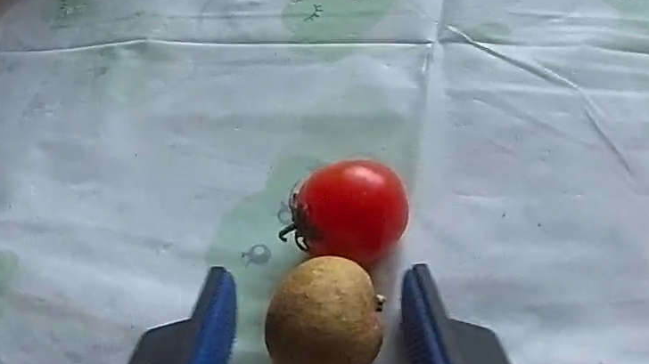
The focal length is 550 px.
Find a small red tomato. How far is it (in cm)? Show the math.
Location: (350, 206)
Edges: (294, 193), (406, 226)
Size in pixels = sqrt((406 - 294)^2 + (226 - 193)^2) = 117 px
True size: about 2.8 cm
Distance from the camera = focal length * true size / size in pixels = 550 * 2.8 / 117 = 13.2 cm
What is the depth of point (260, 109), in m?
0.180
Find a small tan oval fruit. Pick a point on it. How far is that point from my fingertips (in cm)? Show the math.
Where the fingertips would meet: at (323, 293), depth: about 12.9 cm
Small tan oval fruit: at (321, 319), depth: about 10.6 cm
Forward = object depth - fingertip depth = 10.6 - 12.9 = -2.3 cm
Right of the fingertips: about -0.1 cm
Down from the fingertips: about -0.1 cm
Straight-line distance = sqrt(forward^2 + right^2 + down^2) = sqrt((-2.3)^2 + (-0.1)^2 + (-0.1)^2) = 2.3 cm
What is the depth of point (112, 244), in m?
0.157
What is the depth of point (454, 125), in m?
0.159
